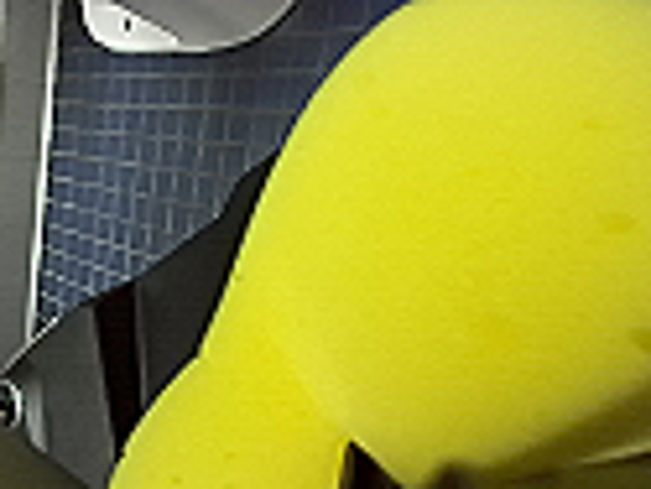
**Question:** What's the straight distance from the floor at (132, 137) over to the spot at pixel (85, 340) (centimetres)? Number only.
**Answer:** 47.8

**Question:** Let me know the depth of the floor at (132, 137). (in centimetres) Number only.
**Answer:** 80.1

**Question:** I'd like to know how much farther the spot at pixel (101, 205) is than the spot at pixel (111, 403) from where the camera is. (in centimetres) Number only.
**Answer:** 43.9

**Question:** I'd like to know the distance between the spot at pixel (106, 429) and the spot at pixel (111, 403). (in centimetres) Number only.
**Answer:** 2.3

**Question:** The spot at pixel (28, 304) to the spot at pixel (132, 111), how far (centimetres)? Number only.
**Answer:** 51.7

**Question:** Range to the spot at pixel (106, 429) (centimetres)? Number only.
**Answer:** 40.4

